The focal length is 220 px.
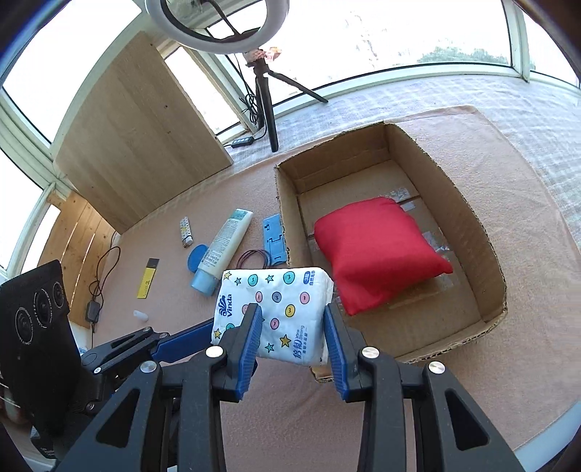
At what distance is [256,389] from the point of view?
0.222m

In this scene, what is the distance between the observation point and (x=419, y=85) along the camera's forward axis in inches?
13.83

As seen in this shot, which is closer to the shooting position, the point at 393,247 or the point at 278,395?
the point at 393,247

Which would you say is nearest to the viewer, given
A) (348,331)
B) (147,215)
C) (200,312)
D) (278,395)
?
(348,331)

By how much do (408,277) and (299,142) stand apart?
0.342m

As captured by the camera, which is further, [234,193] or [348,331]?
[234,193]

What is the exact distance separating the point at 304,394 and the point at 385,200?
22.3cm

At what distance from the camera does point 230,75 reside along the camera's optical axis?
376 mm

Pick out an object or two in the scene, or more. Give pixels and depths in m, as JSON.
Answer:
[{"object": "cardboard box", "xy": [468, 214], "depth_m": 0.151}, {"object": "red pouch", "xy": [378, 251], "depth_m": 0.182}, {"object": "tissue pack", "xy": [276, 314], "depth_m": 0.120}]

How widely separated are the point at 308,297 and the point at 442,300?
0.151 m

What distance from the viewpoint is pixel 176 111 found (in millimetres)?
358

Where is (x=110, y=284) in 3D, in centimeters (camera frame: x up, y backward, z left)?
(-10.1, -52.8, 56.8)

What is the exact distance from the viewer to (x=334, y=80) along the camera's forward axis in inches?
17.18

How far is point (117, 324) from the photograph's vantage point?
417mm

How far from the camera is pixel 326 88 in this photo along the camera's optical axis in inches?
17.64

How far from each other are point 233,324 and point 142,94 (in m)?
0.513

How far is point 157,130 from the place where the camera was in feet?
1.270

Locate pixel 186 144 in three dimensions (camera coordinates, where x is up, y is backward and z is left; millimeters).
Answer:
(243, -423, 236)
